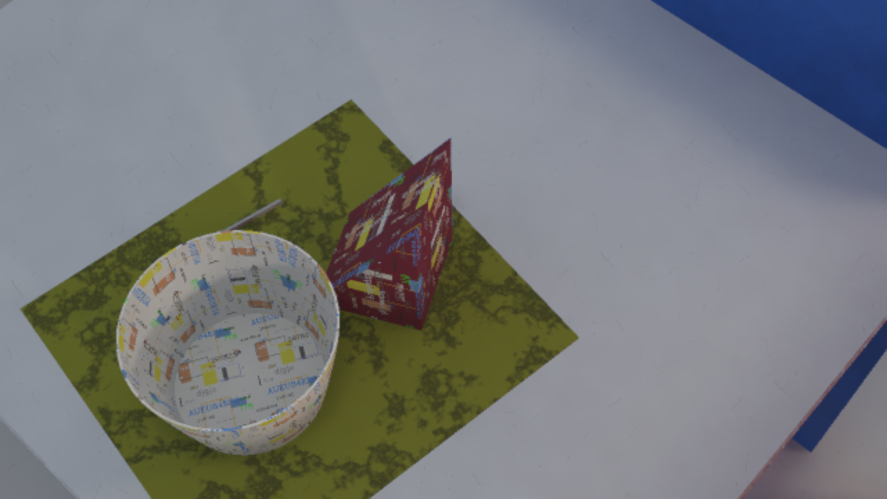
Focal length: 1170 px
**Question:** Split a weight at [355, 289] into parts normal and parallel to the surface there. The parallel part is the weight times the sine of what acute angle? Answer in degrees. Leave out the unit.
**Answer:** 90

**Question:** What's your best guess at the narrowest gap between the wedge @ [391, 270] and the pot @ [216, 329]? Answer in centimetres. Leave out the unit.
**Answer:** 2.5

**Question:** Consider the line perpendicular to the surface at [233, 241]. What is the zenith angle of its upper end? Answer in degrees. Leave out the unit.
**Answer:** 81

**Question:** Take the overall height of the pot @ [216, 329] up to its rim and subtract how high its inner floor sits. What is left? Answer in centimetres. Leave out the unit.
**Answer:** 10.7

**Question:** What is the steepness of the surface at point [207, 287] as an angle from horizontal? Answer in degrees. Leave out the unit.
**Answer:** 79

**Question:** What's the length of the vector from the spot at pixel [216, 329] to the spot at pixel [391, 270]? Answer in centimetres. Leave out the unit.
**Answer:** 18.8

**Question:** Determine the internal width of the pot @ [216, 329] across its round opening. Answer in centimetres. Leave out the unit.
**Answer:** 17.2

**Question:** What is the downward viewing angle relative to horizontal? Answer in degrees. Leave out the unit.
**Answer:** 60

